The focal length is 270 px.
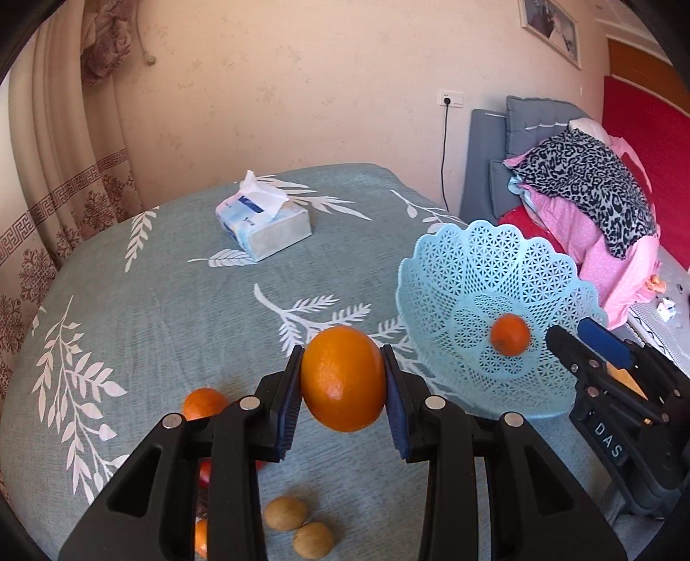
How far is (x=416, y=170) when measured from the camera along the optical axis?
1.274 metres

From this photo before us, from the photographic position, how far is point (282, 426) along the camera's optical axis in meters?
0.071

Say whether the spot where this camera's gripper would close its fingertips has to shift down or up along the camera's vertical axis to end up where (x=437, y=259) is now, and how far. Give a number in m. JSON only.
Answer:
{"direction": "up", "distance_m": 0.062}

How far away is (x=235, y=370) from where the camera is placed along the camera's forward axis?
216 mm

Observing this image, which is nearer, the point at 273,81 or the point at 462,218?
the point at 273,81

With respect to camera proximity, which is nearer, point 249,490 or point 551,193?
point 249,490

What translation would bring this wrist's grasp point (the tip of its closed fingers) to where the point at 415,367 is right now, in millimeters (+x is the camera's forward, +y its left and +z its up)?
(86, -63, -36)

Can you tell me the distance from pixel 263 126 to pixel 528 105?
1383 millimetres

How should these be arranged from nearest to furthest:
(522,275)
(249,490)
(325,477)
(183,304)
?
(249,490), (325,477), (522,275), (183,304)

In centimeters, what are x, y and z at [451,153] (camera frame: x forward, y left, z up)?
(126.9, -61.4, 73.5)

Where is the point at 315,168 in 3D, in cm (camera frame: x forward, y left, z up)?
(50.3, 5.5, 23.6)

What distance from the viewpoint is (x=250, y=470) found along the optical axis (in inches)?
2.05

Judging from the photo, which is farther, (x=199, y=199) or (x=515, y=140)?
(x=515, y=140)

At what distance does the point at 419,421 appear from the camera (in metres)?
0.072

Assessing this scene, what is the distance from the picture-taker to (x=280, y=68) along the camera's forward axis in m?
0.770

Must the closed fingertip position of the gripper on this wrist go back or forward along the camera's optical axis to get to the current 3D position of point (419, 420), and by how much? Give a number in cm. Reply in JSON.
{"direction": "back", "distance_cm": 5.9}

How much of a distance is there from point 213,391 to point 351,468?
0.380 feet

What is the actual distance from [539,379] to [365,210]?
0.340 metres

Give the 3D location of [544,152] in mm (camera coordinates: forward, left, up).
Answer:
(993, -1096, 722)

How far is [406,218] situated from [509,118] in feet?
4.280

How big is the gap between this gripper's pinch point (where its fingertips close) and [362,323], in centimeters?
12.5

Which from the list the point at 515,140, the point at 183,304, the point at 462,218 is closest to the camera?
the point at 183,304

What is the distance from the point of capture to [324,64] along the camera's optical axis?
810 millimetres

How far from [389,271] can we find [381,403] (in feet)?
0.728

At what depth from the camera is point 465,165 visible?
1347mm

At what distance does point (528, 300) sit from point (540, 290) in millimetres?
20

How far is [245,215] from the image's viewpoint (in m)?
0.324
